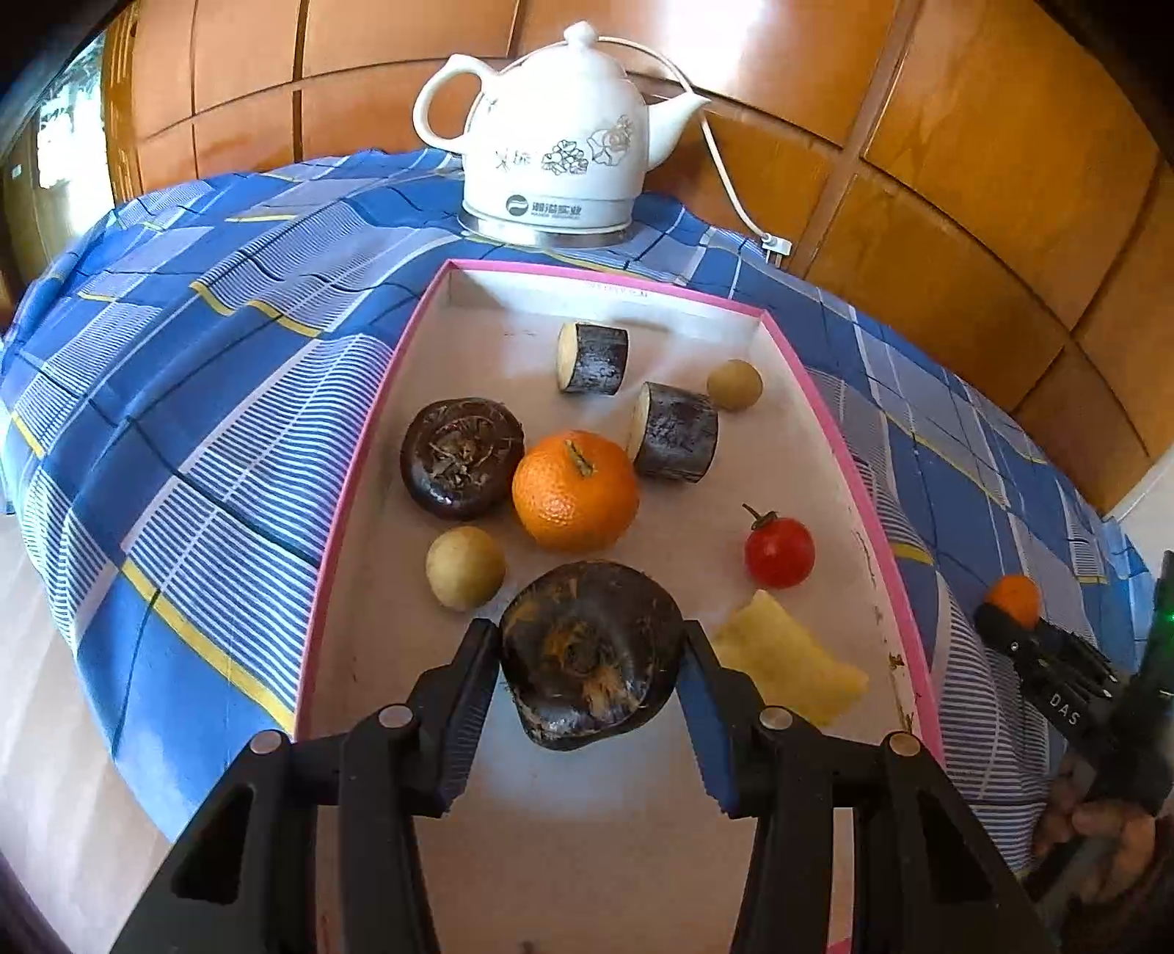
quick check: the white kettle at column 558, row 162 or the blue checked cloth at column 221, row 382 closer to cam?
blue checked cloth
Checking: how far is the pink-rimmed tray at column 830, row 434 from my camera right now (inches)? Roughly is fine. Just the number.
7
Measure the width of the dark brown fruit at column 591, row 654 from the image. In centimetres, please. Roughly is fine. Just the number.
5
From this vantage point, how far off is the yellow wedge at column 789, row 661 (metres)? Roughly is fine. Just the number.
0.11
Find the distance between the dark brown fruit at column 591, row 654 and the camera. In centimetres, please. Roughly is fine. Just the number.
10
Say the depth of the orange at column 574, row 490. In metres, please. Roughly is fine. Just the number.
0.13
